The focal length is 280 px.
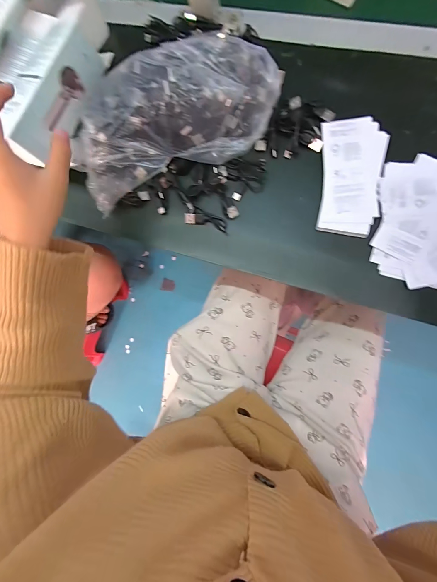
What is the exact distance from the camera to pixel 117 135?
325 mm

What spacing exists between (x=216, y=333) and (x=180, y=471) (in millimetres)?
243

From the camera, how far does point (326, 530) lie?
0.233 metres

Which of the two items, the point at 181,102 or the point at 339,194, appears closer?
the point at 181,102

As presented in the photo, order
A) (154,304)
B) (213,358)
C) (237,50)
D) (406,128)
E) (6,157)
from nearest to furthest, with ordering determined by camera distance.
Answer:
(6,157), (237,50), (406,128), (213,358), (154,304)

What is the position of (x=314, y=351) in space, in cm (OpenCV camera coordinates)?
(17.4, 11.0, 50.7)

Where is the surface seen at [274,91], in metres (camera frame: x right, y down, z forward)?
(0.060, -0.216, 0.300)

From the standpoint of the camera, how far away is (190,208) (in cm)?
35.5

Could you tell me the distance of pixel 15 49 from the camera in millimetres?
373

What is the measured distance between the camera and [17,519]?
0.188m

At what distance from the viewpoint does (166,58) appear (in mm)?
305

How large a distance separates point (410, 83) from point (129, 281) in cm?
106.0

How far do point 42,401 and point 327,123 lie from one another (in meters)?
0.449

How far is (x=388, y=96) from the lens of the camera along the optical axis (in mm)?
337

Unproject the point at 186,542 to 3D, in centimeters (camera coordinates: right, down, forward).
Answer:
(-2.2, 17.8, 19.7)

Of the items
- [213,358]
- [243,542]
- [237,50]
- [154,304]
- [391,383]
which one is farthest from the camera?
[154,304]

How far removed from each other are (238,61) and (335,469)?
21.35 inches

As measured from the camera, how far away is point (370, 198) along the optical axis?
0.322m

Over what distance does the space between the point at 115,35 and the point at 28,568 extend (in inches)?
23.95

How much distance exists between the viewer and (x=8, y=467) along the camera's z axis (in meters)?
0.222

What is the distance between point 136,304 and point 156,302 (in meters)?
0.083

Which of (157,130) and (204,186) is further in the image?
(204,186)

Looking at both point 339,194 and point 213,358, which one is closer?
point 339,194
